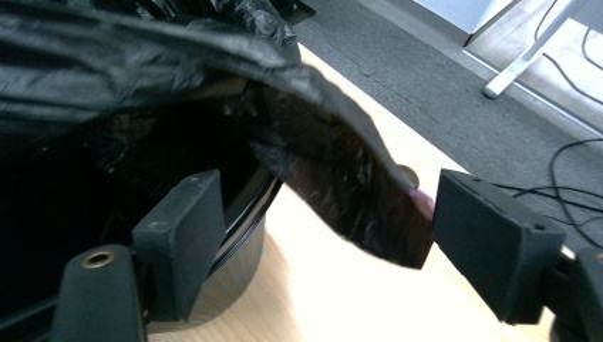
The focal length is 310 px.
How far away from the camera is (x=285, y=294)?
0.355 metres

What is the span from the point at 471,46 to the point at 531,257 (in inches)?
73.91

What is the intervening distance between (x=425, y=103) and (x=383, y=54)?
338 millimetres

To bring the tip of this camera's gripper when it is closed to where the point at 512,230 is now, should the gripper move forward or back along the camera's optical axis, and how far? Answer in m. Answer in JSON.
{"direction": "back", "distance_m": 0.044}

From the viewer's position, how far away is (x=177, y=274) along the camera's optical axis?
0.223 feet

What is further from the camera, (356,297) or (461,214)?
(356,297)

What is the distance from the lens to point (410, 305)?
35.9 centimetres

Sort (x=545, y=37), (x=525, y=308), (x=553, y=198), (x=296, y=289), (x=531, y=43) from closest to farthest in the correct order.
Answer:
(x=525, y=308), (x=296, y=289), (x=553, y=198), (x=545, y=37), (x=531, y=43)

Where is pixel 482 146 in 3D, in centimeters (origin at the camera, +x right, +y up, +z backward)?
(76.1, 10.2, -128.7)

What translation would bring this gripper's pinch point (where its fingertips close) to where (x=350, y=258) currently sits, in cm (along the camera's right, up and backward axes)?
(5.2, -10.2, -26.9)

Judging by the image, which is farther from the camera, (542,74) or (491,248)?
(542,74)

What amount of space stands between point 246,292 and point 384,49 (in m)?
1.485

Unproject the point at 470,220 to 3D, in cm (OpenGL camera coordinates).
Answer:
(4.5, -1.3, -8.2)

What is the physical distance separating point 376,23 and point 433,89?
50.2cm

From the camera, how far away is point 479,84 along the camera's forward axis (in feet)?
4.823

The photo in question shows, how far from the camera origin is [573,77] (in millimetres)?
1547

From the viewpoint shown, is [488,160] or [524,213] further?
[488,160]

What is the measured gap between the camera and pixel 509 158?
49.81 inches

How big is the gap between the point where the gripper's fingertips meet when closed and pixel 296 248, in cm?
28.5

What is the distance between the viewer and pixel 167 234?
65 mm

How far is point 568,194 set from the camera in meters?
1.201

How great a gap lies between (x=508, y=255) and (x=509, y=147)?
1488mm

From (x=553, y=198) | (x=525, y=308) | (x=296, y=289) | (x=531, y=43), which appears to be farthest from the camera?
(x=531, y=43)

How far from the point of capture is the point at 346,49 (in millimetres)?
1521

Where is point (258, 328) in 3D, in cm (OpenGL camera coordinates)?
(-4.7, -17.2, -33.6)

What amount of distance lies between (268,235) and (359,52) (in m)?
1.349

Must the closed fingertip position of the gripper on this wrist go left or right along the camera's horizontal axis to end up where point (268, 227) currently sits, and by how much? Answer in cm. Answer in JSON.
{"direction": "left", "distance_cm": 5.1}
